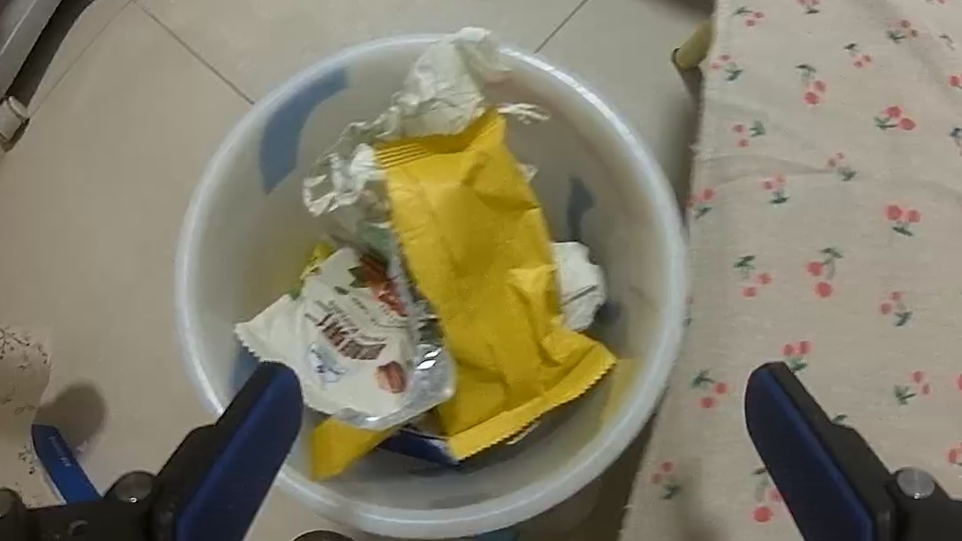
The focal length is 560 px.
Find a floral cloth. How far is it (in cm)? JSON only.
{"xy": [911, 225], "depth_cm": 17.2}
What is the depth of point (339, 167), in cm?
22.1
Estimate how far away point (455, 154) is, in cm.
20.1
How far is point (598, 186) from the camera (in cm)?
23.1
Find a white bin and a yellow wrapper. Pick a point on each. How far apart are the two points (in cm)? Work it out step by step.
White bin: pixel (247, 233), depth ≈ 21.4 cm
Yellow wrapper: pixel (466, 217), depth ≈ 19.8 cm
Offset in the image plane ≈ 9.7 cm
Depth offset = 21.4 - 19.8 = 1.6 cm
Distance = √(offset in the image plane² + depth offset²) = √(9.7² + 1.6²) = 9.8 cm
